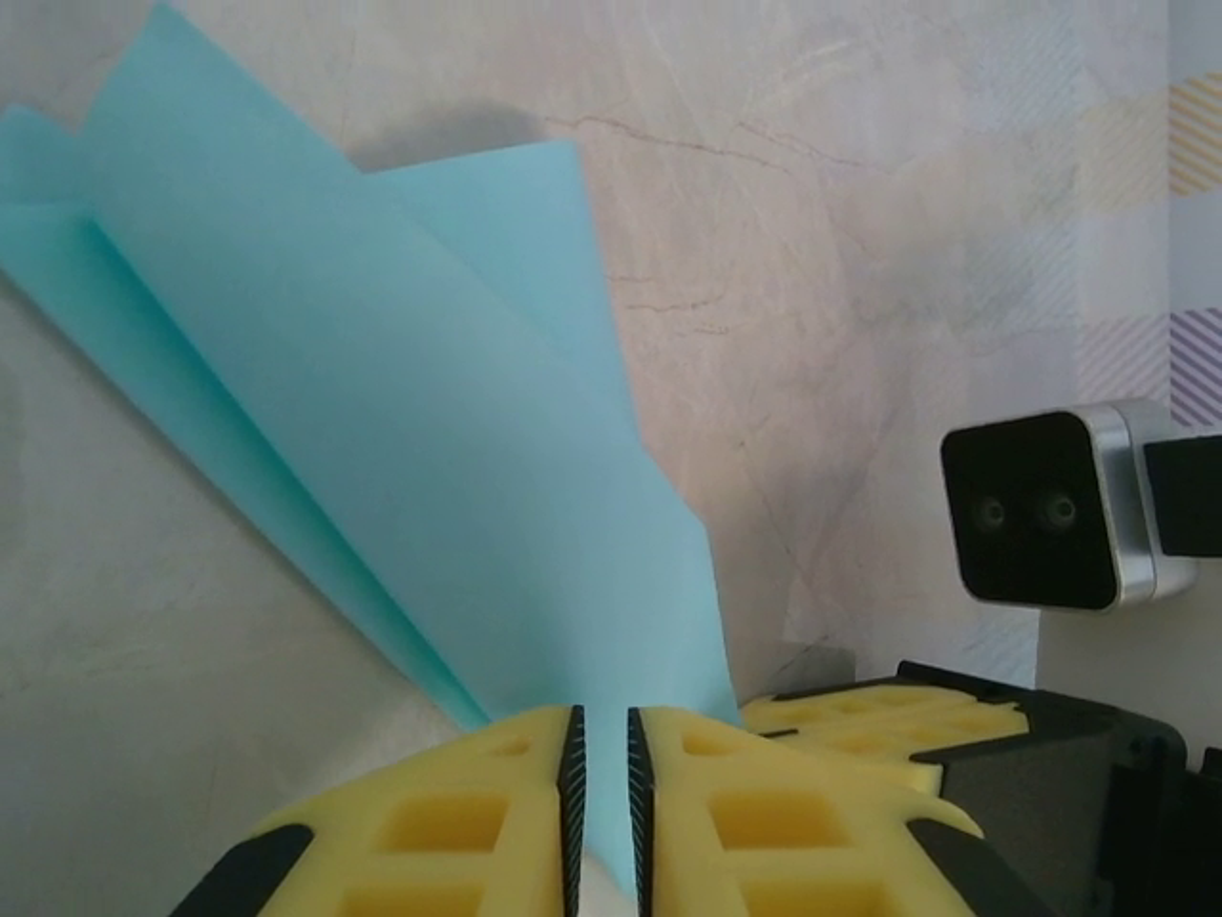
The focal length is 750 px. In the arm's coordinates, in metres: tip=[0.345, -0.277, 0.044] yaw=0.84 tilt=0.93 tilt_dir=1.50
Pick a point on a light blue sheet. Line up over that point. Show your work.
Light blue sheet: pixel (417, 354)
Where the gripper would land: (491, 711)
Error right in the picture: about -0.016 m
Error up in the picture: about 0.050 m
Picture right, in the arm's axes = (cos(yaw), sin(yaw)) = (cos(0.84), sin(0.84)) = (0.667, 0.745)
Picture up, in the arm's axes = (-sin(yaw), cos(yaw)) = (-0.745, 0.667)
Move = error right * picture right + error up * picture up = -0.016 * (0.667, 0.745) + 0.050 * (-0.745, 0.667) = (-0.048, 0.021) m
New position = tip + move = (0.345, -0.277) + (-0.048, 0.021) = (0.297, -0.256) m
Length of the move = sqrt((-0.048)^2 + 0.021^2) = 0.052 m
Lined up already (within 0.02 m)? 0.052 >= 0.02, so no
